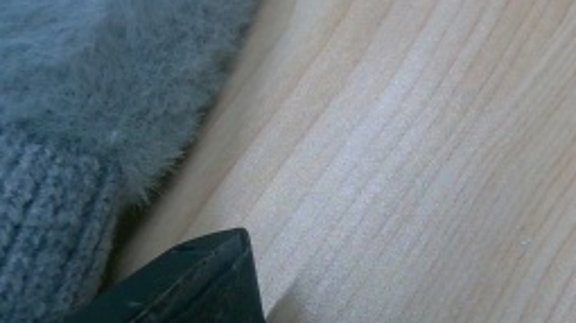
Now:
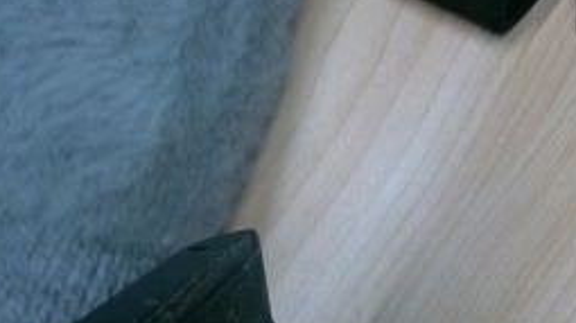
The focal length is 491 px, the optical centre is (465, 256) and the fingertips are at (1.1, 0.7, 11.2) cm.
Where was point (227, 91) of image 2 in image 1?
out of view
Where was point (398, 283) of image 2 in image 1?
[393, 205]
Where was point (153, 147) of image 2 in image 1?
[96, 22]
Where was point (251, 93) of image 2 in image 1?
out of view
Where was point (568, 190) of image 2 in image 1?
out of view
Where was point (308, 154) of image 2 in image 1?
[289, 69]
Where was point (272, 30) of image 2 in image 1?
out of view
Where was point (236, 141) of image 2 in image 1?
[202, 39]
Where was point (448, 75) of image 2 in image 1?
out of view
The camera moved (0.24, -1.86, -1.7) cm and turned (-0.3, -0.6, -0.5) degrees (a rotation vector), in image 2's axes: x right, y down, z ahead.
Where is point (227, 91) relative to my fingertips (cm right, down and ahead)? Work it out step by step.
Same point in image 1: out of view, so can't triangulate
Estimated depth ≈ 12.0 cm
Right of the camera = (x − centre x) × depth / focal length = (227 − 465) × 12.0 / 491 = -5.8 cm
Down from the camera = (y − centre y) × depth / focal length = (91 − 256) × 12.0 / 491 = -4.0 cm
From the fingertips = (right, down, depth) − fingertips = (-5.8, -4.0, 12.0) − (1.1, 0.7, 11.2) = (-6.9, -4.7, 0.8) cm
If I closed now, would that point be between the fingertips? no
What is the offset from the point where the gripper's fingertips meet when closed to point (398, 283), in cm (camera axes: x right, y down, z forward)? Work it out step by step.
Same point in image 1: (393, 205)
Lens distortion: small
Without the rotation = (393, 205) rotated by (0.3, 0.6, 0.5) degrees = (399, 202)
Parallax in y = 202 − 283 = -81 px
Pixels from centre = 202 − 256 = -54 px
Depth = (focal length × move down − pixels from centre × move ahead) / parallax = (491 × (-1.86) − (-54) × (-1.7)) / (-81) = (-913.26 − 91.8) / (-81) = -1005.06 / (-81) = 12.4 cm
Right of the camera = (x − centre x) × depth / focal length = (398 − 465) × 12.4 / 491 = -1.7 cm
Down from the camera = (y − centre y) × depth / focal length = (283 − 256) × 12.4 / 491 = 0.7 cm
From the fingertips = (right, down, depth) − fingertips = (-1.7, 0.7, 12.4) − (1.1, 0.7, 11.2) = (-2.8, 0.0, 1.2) cm
If I closed now, would that point be between the fingertips? maybe
